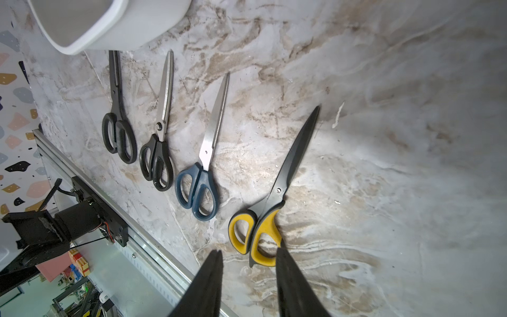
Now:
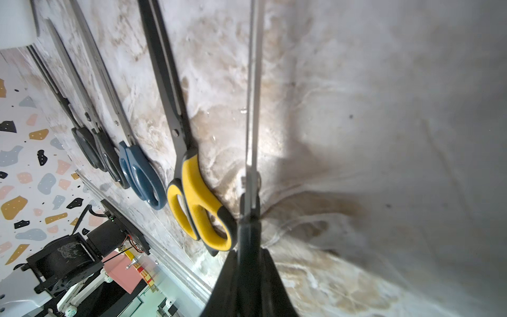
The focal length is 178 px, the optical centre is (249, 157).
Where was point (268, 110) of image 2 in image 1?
[353, 209]
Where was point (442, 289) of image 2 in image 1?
[400, 304]
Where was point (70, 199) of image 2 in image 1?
[13, 161]
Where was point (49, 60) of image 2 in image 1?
[127, 58]
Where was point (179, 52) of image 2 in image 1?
[310, 157]
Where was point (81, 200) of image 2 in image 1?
[27, 164]
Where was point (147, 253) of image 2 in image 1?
[123, 244]
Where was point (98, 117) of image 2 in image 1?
[166, 128]
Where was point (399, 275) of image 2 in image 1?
[383, 296]
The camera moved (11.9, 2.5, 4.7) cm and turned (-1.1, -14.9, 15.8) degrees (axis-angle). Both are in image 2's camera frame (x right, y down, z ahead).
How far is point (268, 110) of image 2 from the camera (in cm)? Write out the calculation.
In image 1: (353, 209)
Lens distortion: small
Corrected for the turn = (353, 209) rotated by (1.1, 14.9, -15.8) degrees = (441, 173)
Shift in x = 441 - 268 = 173 px
Pixels from centre = 441 - 249 = 192 px
Depth = (focal length * move right - pixels from centre * move ahead) / shift = (178 * 11.9 - 192 * 4.7) / 173 = (2118.2 - 902.4) / 173 = 1215.8 / 173 = 7.0 cm
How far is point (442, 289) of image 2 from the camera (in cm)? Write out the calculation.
In image 1: (400, 304)
Lens distortion: small, but non-square pixels can throw off triangulation
Depth by eye ≈ 6.3 cm
